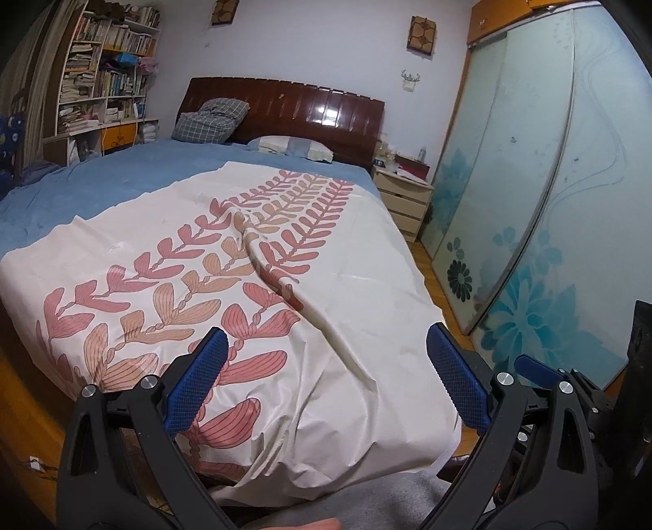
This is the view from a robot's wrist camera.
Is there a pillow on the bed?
Yes, near the headboard.
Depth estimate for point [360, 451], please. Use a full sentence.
The depth of point [360, 451] is 170 mm.
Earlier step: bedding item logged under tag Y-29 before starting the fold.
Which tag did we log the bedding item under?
The bedding item was logged under tag Y-29.
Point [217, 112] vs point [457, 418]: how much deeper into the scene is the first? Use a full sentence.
The camera's distance to point [217, 112] is greater than its distance to point [457, 418] by 1404 mm.
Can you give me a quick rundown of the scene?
It's a bedroom with a large bed in the middle, partly covered by a white blanket with a red and tan leaf pattern. A full bookshelf stands at the back left, and a wardrobe with blue floral sliding doors is on the right. Black gripper arms with blue pads show at the bottom of the frame.
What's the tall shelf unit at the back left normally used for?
Storing books
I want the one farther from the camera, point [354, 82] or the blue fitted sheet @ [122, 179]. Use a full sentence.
For point [354, 82] versus the blue fitted sheet @ [122, 179], the deeper object is point [354, 82].
